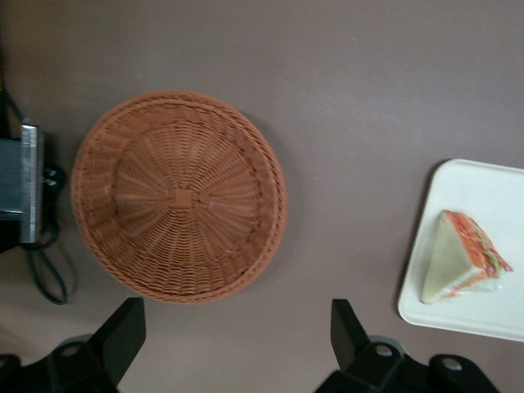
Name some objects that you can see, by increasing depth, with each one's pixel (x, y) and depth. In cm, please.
sandwich: [463, 259]; 40.6 cm
brown wicker basket: [178, 196]; 46.6 cm
white rectangular tray: [494, 195]; 46.6 cm

